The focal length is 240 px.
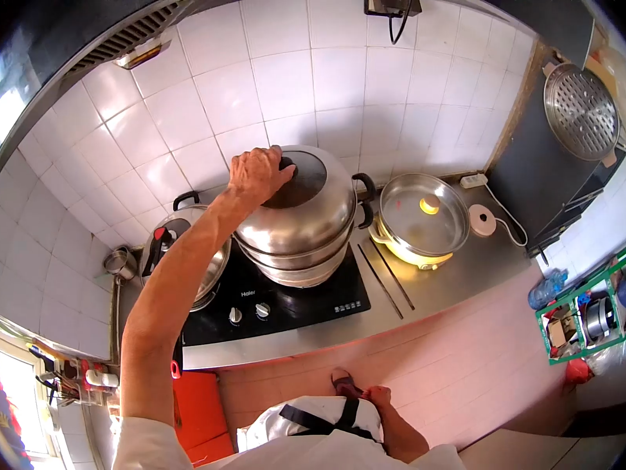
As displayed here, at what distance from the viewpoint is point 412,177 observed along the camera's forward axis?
2.611ft

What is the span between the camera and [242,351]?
0.779 meters

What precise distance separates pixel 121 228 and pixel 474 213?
1.506m

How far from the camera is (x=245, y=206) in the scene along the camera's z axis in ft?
1.117

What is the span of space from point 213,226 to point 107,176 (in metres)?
0.631

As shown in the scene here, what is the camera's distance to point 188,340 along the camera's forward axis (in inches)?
24.21

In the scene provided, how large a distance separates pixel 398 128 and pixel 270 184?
1.947 feet

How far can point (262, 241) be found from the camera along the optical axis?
512 millimetres

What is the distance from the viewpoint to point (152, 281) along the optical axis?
252 mm

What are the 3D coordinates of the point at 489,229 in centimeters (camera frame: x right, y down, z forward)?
(77.2, -3.4, 84.8)

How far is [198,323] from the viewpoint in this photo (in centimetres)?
62.7

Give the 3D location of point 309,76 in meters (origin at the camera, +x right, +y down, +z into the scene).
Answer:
(-0.012, -0.425, 0.541)

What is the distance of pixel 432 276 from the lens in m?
0.821

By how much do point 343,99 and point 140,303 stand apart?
2.232 feet

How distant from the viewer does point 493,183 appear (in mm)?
987

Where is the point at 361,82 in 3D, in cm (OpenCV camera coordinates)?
(13.5, -43.2, 57.4)
